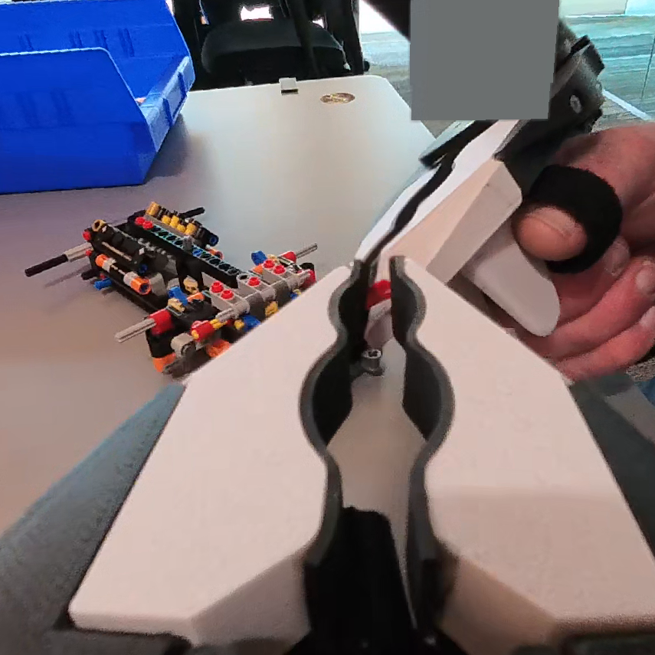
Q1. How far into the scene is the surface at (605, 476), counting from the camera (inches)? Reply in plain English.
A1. Depth: 3.0 inches.

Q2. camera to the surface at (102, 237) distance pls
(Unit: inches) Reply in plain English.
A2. 14.3 inches.

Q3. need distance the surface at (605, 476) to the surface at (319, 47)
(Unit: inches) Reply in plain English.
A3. My estimate is 84.7 inches.

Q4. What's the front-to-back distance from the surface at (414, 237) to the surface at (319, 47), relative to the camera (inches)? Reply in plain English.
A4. It's 72.8 inches farther away.

